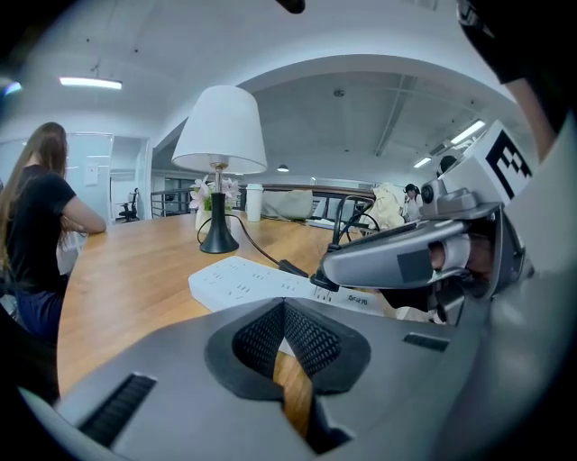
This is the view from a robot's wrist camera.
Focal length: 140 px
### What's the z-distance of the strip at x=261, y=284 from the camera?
5.9 in

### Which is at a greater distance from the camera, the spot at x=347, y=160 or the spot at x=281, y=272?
The spot at x=347, y=160

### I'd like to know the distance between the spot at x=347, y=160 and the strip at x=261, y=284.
221.7 in

